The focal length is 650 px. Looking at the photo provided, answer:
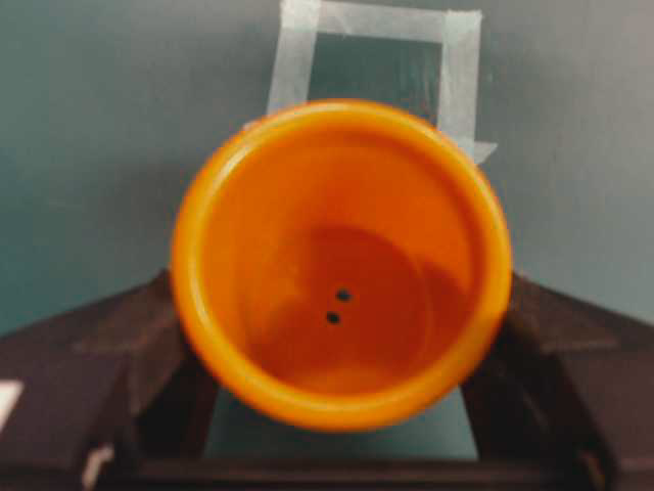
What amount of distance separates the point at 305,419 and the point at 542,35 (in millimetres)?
166

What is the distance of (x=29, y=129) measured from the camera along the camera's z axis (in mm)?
204

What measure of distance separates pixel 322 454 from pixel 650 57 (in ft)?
0.53

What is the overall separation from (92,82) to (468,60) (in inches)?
4.78

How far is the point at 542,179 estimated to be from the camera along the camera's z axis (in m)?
0.20

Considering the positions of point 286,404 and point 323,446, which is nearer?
point 286,404

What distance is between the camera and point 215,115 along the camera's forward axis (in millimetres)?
205

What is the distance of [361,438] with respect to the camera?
0.587 feet

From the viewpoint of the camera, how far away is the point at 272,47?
21.2 cm

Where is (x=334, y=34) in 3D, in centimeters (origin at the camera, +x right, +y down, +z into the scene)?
(0.6, -6.8, 21.4)

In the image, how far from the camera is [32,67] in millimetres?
211

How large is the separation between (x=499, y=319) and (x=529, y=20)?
0.14 metres

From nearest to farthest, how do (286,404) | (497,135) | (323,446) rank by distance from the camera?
(286,404) < (323,446) < (497,135)

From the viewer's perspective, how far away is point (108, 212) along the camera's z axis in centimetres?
19.6

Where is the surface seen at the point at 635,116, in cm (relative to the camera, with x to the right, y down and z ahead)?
(10.1, -3.9, 20.4)

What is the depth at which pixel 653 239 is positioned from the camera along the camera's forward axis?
0.632 ft

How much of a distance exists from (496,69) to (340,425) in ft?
0.49

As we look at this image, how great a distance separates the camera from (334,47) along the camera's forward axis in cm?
21.2

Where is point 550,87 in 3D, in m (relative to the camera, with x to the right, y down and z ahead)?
(0.075, -0.049, 0.207)

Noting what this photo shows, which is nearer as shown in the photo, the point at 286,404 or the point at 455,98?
the point at 286,404

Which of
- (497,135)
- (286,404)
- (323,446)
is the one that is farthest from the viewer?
(497,135)

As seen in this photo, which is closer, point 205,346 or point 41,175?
point 205,346

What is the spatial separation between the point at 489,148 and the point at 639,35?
0.218ft
